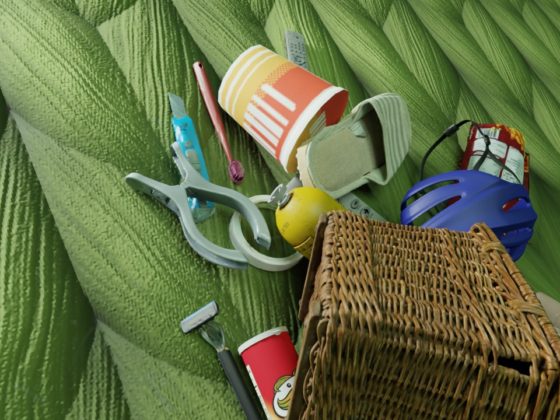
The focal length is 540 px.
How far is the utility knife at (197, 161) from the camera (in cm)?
62.8
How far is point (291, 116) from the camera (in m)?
0.61
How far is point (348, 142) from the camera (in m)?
0.68
